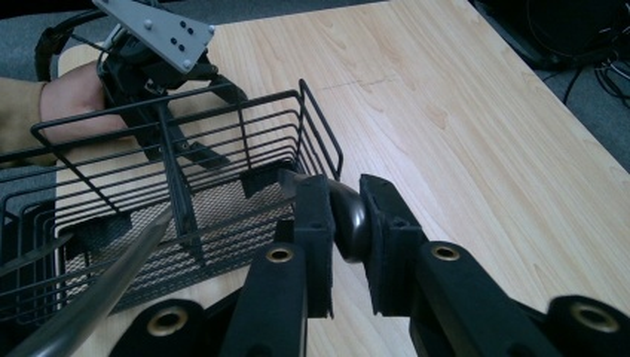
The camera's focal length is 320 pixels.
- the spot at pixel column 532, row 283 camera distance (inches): 11.8
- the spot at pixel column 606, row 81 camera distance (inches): 57.3
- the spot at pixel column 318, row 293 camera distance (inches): 3.0
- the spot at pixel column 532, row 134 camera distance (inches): 15.4
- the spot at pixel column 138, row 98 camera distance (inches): 10.7
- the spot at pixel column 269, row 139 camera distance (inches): 14.1
